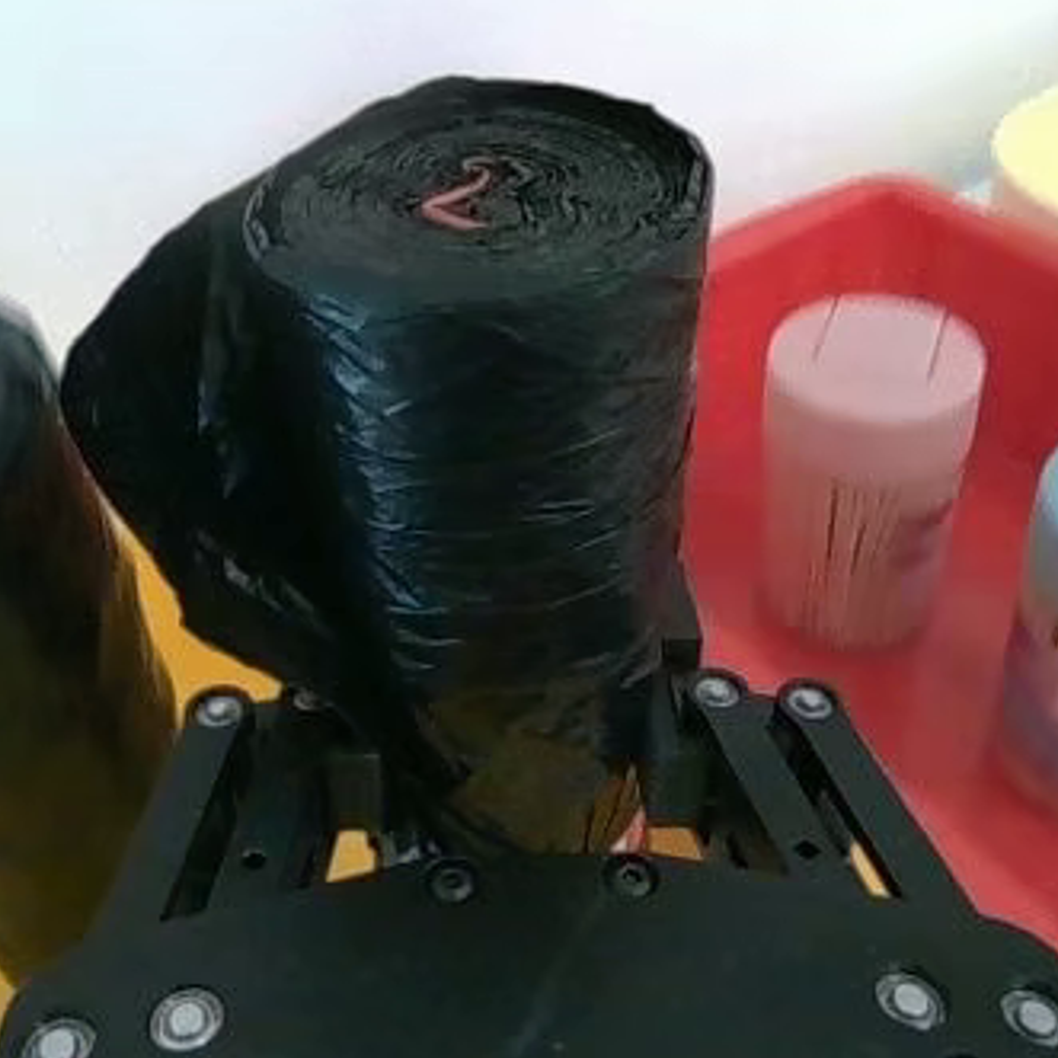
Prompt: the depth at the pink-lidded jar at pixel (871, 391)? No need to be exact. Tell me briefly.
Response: From the viewpoint of this photo, the pink-lidded jar at pixel (871, 391) is 29 cm away.

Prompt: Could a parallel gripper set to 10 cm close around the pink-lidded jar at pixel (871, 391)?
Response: Yes

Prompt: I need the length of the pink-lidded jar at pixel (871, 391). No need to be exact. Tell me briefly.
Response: The estimated length of the pink-lidded jar at pixel (871, 391) is 9 cm.

